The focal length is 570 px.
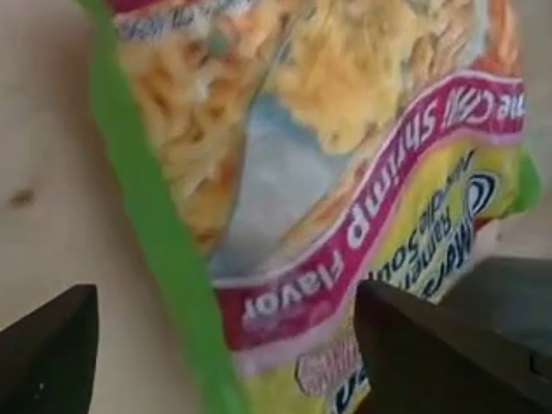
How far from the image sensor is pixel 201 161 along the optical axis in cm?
9.8

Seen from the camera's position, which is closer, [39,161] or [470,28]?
[39,161]

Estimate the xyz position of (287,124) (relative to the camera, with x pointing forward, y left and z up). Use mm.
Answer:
(103, -2, 15)

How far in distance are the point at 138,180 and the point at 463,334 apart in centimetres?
5.8

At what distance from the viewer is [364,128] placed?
0.11m

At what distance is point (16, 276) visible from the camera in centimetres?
11.0

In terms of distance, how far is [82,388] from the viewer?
0.293ft

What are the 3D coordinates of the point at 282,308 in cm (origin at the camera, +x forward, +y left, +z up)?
(11.2, -0.1, -2.0)

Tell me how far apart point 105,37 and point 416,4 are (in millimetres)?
65

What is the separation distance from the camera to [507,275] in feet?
0.76

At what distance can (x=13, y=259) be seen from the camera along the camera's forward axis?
10.9 centimetres

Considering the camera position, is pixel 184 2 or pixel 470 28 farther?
pixel 470 28

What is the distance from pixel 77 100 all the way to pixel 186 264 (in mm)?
43

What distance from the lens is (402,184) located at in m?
0.13

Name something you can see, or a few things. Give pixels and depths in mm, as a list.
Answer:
- noodle pack (332, 196): 112 mm

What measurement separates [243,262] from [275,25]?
4.3 centimetres

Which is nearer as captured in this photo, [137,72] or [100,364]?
[137,72]

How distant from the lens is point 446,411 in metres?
0.08
